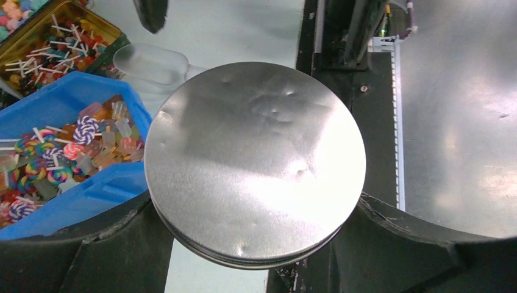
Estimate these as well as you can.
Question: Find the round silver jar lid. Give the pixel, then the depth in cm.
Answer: (x=256, y=159), 9.3 cm

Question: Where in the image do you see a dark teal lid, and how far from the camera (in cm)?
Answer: no dark teal lid visible

